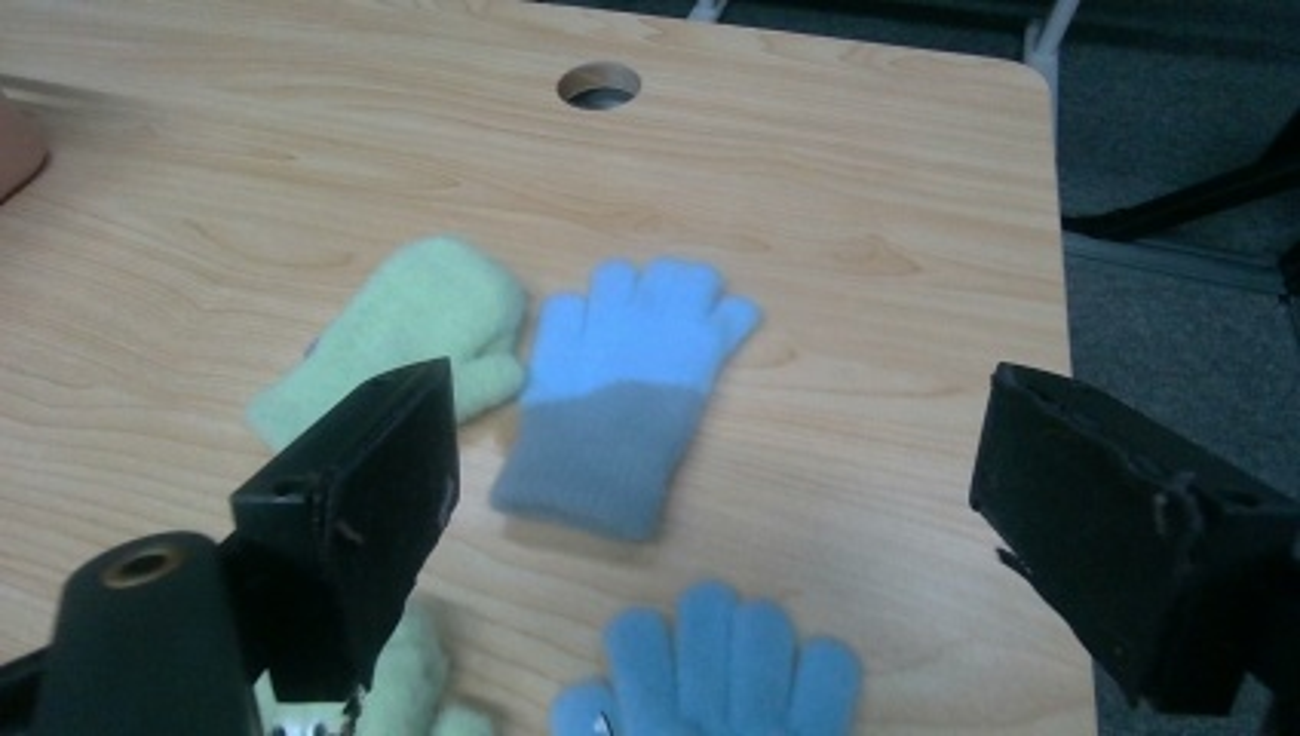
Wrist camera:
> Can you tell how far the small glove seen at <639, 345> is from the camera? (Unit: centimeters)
About 26.2 cm
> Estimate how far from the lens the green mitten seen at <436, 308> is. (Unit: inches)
About 10.3 in
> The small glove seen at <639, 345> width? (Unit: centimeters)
About 7.1 cm
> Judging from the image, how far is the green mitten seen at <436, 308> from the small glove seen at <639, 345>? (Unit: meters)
About 0.081 m
